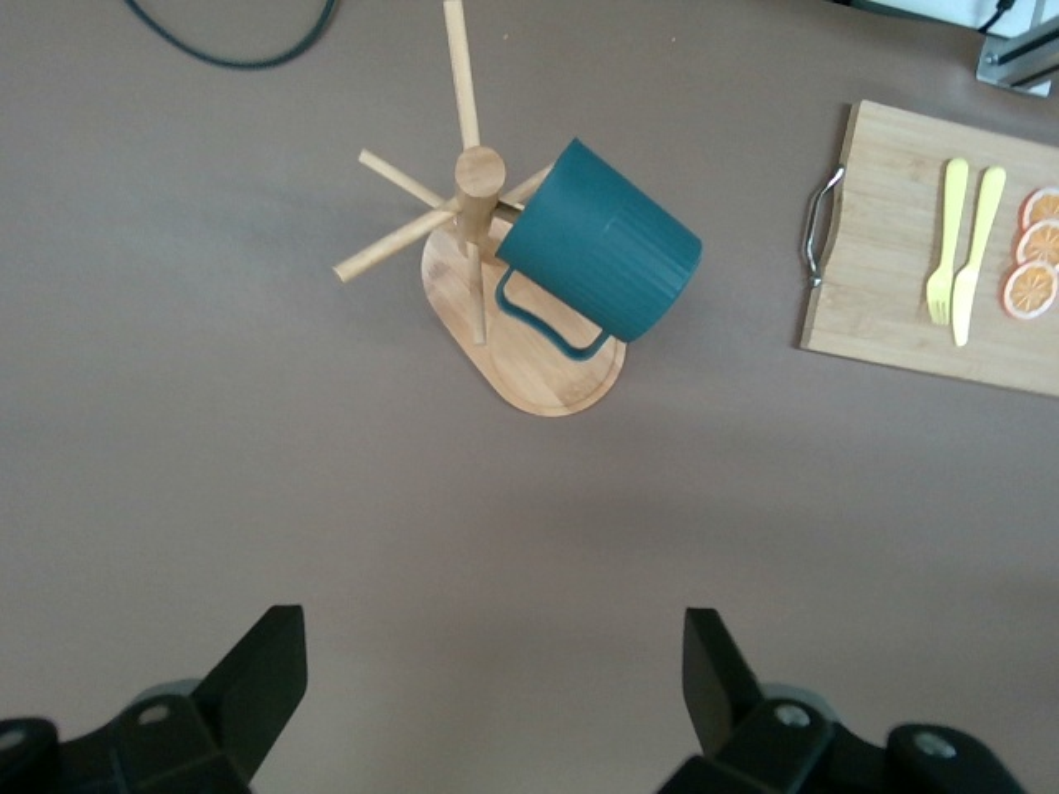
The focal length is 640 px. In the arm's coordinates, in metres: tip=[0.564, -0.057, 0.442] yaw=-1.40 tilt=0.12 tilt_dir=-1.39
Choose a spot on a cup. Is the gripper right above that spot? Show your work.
Cup: pixel (589, 239)
Spot straight below the gripper: (465, 430)
Error right in the picture ≈ 0.065 m
Error up in the picture ≈ 0.133 m
Picture right, in the arm's axes = (cos(yaw), sin(yaw)) = (cos(-1.40), sin(-1.40)) = (0.170, -0.985)
Picture up, in the arm's axes = (-sin(yaw), cos(yaw)) = (0.985, 0.170)
Move = error right * picture right + error up * picture up = 0.065 * (0.170, -0.985) + 0.133 * (0.985, 0.170) = (0.142, -0.041) m
New position = tip + move = (0.564, -0.057) + (0.142, -0.041) = (0.706, -0.098) m
Distance to move = sqrt(0.142^2 + (-0.041)^2) = 0.148 m
Lined up (within 0.02 m)? 0.148 >= 0.02, so no
